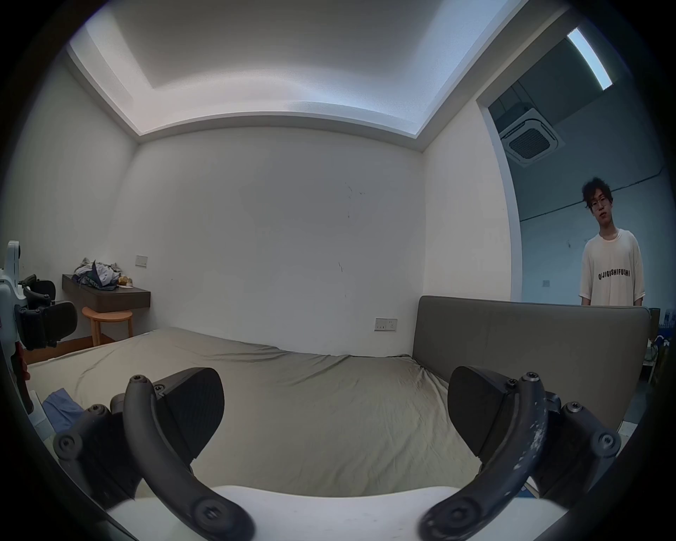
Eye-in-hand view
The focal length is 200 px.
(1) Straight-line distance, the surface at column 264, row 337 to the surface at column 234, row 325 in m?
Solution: Just about 0.25 meters.
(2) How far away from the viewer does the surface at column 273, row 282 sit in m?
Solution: It's 1.39 meters away.
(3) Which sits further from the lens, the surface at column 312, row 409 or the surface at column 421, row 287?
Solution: I'd go with the surface at column 421, row 287.
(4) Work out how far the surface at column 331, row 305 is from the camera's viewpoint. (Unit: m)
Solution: Estimated at 1.43 meters.
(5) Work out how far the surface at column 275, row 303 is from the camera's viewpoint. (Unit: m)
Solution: 1.38 meters from the camera.
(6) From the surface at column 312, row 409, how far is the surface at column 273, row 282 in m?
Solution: About 0.92 meters.
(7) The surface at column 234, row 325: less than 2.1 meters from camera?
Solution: Yes
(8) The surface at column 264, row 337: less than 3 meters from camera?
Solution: Yes
